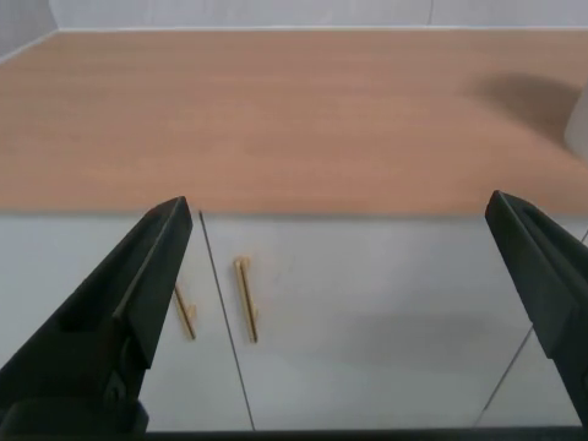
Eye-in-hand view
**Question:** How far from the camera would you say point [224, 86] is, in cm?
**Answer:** 57.3cm

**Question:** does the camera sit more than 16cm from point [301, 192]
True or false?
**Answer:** true

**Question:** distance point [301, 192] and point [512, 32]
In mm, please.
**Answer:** 704mm

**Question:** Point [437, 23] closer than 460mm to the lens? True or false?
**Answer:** false

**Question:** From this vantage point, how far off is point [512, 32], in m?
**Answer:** 0.786m

